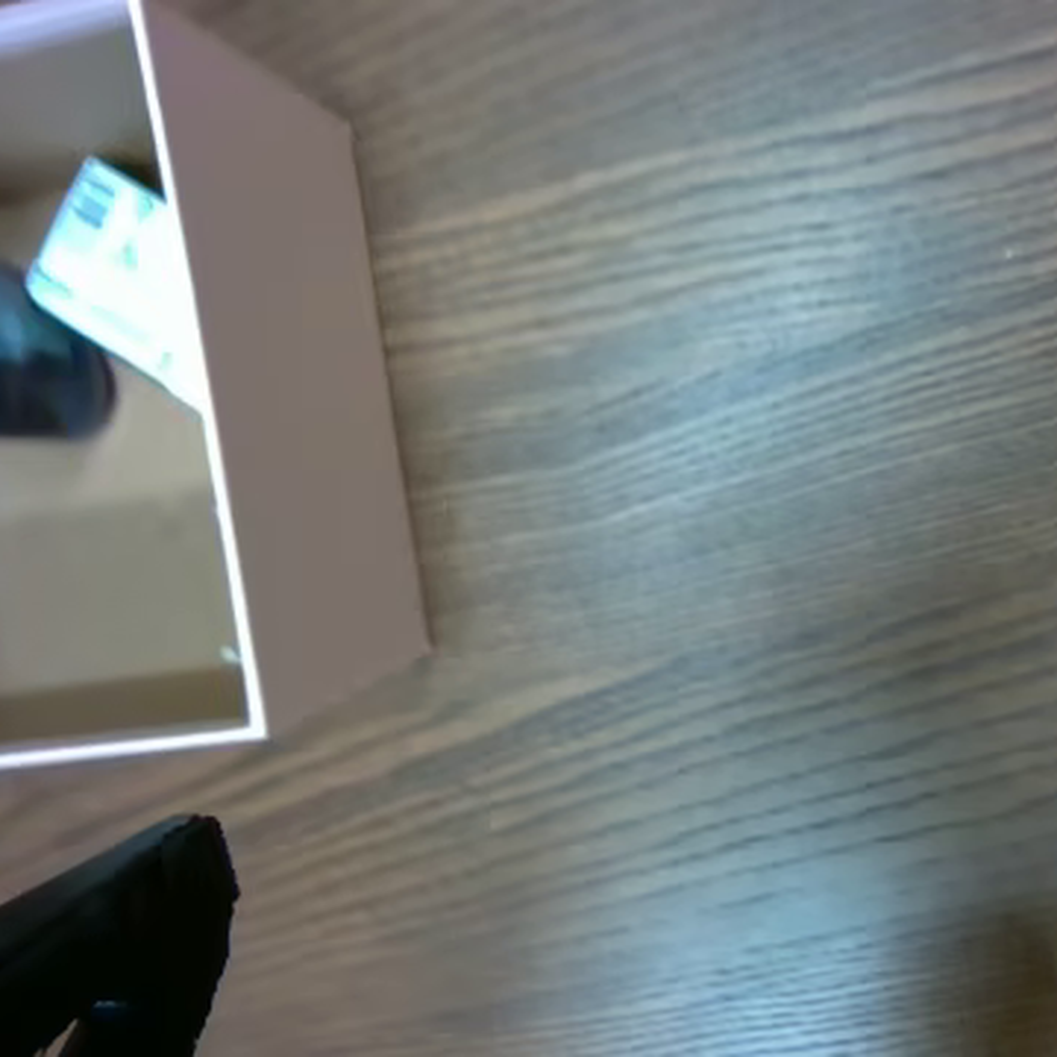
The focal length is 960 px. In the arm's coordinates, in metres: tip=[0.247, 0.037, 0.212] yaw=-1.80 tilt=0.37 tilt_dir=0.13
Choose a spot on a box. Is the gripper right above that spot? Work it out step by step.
Box: at (27, 603)
Spot straight below the gripper: (767, 577)
Offset right in the picture ≈ -0.279 m
Offset up in the picture ≈ -0.017 m
Picture right, in the arm's axes = (cos(yaw), sin(yaw)) = (cos(-1.80), sin(-1.80)) = (-0.227, -0.974)
Picture up, in the arm's axes = (-sin(yaw), cos(yaw)) = (0.974, -0.227)
Move = offset right * picture right + offset up * picture up = -0.279 * (-0.227, -0.974) + (-0.017) * (0.974, -0.227) = (0.047, 0.276) m
Goal = tip + move = (0.247, 0.037) + (0.047, 0.276) = (0.294, 0.313) m
Distance to move = sqrt(0.047^2 + 0.276^2) = 0.280 m
Lined up (within 0.02 m)? 0.280 >= 0.02, so no
